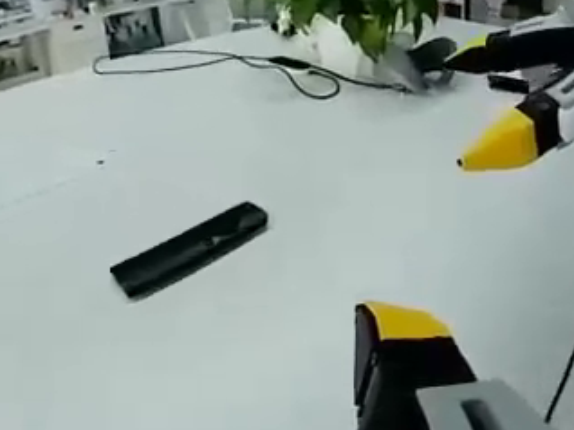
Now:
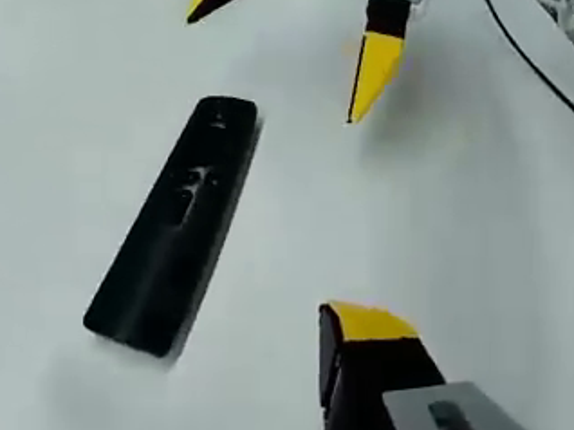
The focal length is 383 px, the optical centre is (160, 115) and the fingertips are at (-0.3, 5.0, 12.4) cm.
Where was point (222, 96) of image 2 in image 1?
[254, 204]
